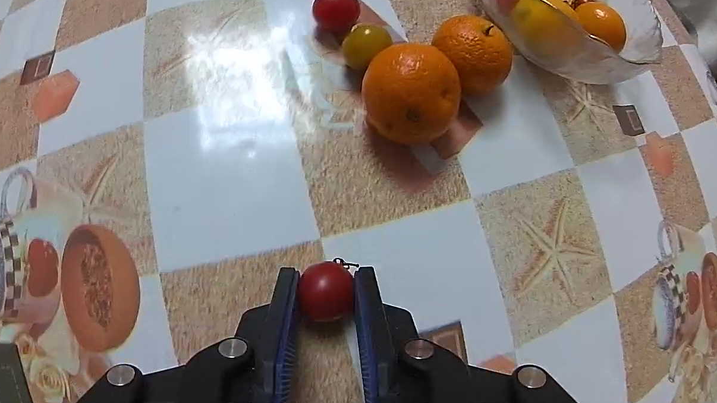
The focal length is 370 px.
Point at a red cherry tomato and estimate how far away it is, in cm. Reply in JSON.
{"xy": [325, 290], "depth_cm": 11.0}
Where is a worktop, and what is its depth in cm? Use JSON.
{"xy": [217, 159], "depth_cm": 14.3}
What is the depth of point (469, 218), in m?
0.14
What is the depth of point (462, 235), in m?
0.14
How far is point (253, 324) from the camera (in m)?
0.09
